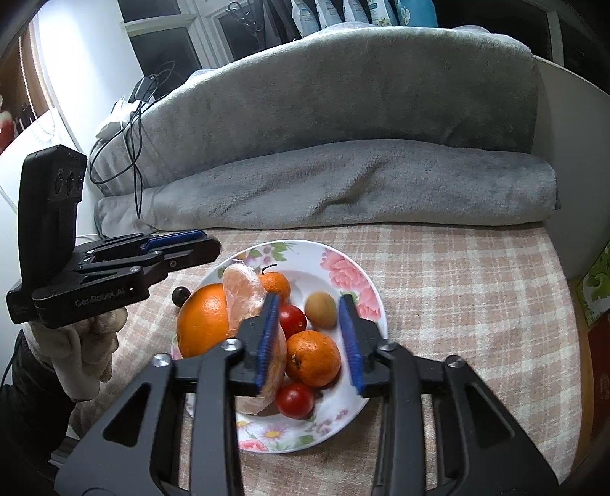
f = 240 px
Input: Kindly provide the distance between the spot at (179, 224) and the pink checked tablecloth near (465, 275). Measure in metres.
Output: 0.384
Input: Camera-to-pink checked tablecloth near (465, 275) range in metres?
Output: 0.175
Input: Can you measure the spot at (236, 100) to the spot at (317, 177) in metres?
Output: 0.132
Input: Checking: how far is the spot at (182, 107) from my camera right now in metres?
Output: 0.242
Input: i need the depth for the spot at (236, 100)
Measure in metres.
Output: 0.227
